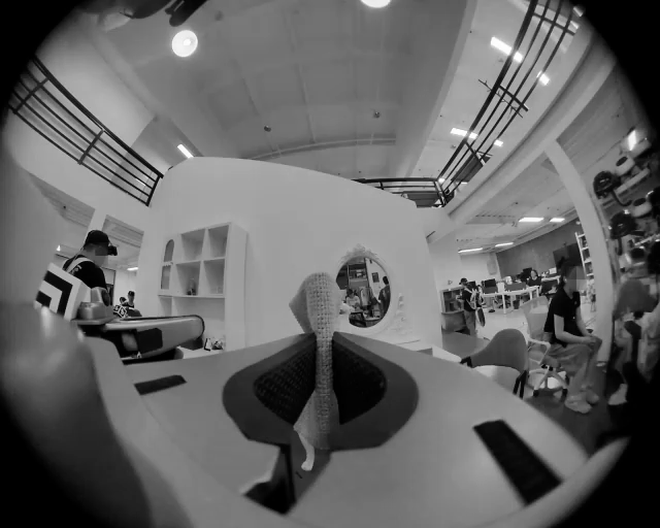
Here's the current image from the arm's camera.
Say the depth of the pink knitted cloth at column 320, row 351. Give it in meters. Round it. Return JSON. {"value_m": 0.1}
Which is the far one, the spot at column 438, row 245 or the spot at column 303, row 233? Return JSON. {"value": "spot at column 438, row 245"}
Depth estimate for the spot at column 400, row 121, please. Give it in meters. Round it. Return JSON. {"value_m": 3.2}
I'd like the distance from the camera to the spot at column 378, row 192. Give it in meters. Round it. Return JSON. {"value_m": 1.4}
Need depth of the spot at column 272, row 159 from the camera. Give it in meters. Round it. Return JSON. {"value_m": 4.6}
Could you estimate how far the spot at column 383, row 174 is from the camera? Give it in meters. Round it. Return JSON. {"value_m": 5.2}
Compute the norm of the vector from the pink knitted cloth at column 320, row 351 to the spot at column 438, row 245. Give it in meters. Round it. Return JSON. {"value_m": 5.0}
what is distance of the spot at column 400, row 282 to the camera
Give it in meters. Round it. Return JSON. {"value_m": 1.2}
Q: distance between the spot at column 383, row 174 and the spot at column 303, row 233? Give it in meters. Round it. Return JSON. {"value_m": 5.4}
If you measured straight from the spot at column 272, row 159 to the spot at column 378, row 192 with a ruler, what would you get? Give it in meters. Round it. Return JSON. {"value_m": 4.8}
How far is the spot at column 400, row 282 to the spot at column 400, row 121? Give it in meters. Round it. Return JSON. {"value_m": 4.7}
